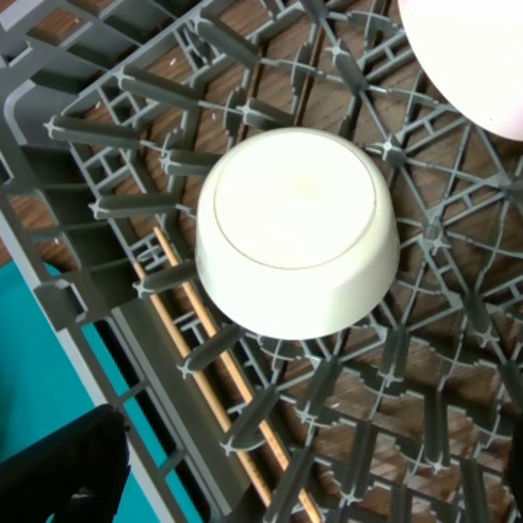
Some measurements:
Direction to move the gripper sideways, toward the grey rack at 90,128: left.
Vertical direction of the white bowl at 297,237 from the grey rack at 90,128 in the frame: down
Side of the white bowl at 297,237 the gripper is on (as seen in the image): right
